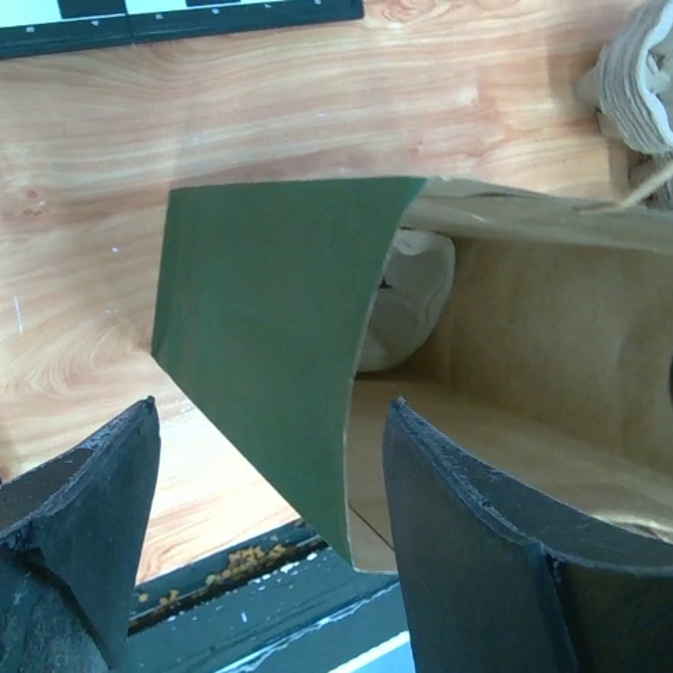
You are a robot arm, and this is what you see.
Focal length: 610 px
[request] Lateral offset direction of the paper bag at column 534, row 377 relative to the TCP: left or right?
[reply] right
